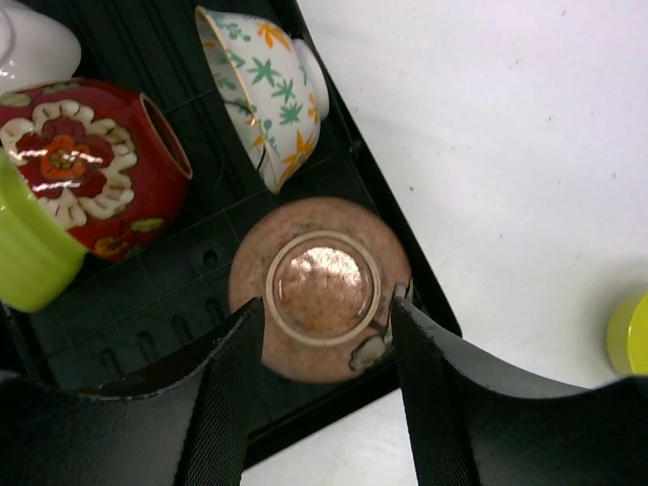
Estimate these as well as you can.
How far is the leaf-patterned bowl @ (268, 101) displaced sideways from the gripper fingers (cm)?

3.3 cm left

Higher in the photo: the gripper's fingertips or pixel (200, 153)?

pixel (200, 153)

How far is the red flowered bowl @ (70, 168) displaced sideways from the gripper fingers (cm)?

13.3 cm left

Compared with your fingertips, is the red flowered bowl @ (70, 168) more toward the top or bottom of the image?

top

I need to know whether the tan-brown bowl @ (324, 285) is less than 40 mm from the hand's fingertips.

no

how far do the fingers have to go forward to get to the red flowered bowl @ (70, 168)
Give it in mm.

79 mm

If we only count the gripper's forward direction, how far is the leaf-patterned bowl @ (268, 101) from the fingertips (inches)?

4.7 in

